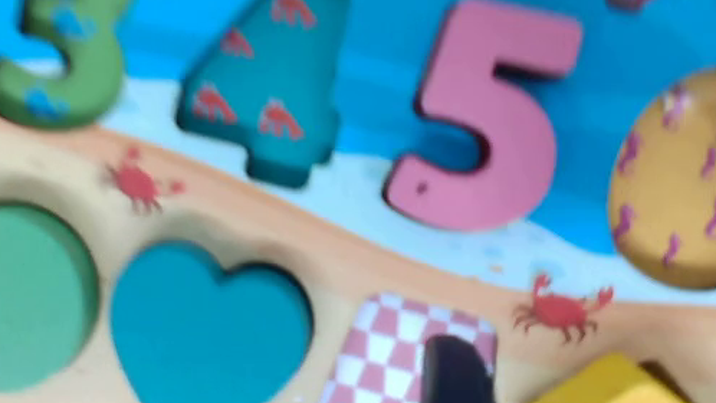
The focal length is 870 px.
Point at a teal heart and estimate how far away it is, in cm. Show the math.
Location: (209, 338)
Endpoints: (124, 368), (295, 282)
Size in pixels = √((295 - 124)² + (368 - 282)²) = 191 px
Actual size ≈ 2.3 cm
Depth = focal length × actual size / size in pixels = 870 × 2.3 / 191 = 10.5 cm
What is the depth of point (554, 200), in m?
0.105
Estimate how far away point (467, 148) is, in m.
0.104
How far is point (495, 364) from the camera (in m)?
0.108
